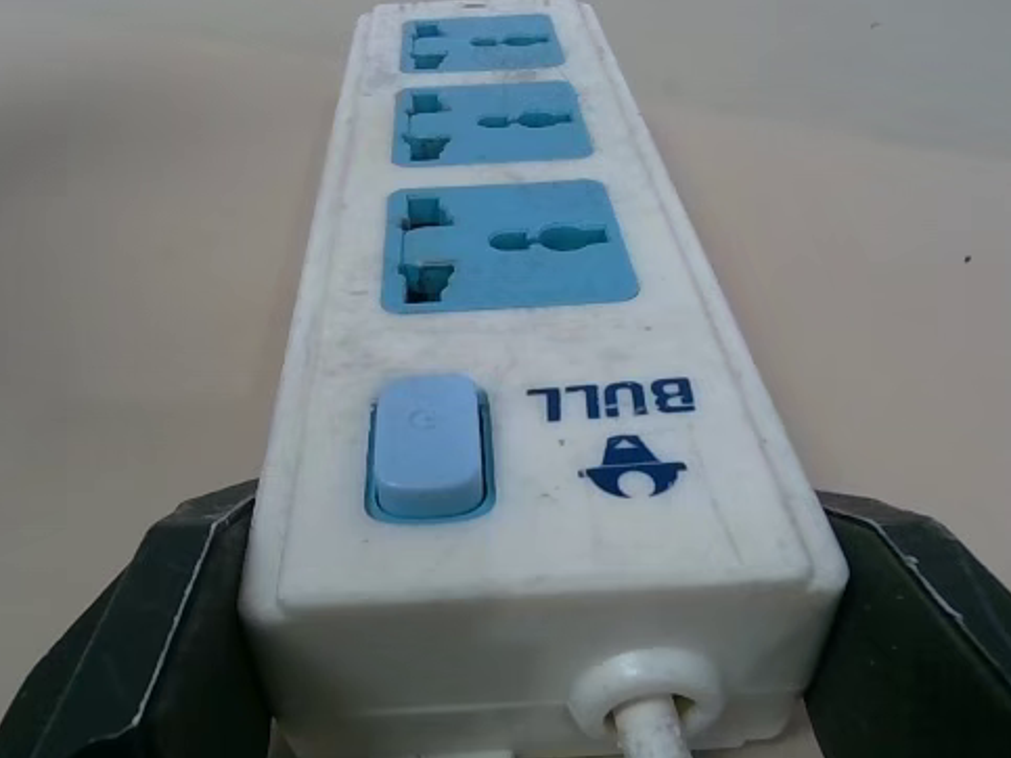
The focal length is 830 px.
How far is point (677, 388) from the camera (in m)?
0.089
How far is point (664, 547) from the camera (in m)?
0.074
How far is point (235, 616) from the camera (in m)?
0.073
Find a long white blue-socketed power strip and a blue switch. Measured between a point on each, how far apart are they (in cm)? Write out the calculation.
Long white blue-socketed power strip: at (541, 520), depth ≈ 7.7 cm
Blue switch: at (430, 451), depth ≈ 7.9 cm
Offset in the image plane ≈ 1.2 cm
Depth offset = 7.9 - 7.7 = 0.2 cm
Total distance = √(offset in the image plane² + depth offset²) = √(1.2² + 0.2²) = 1.2 cm
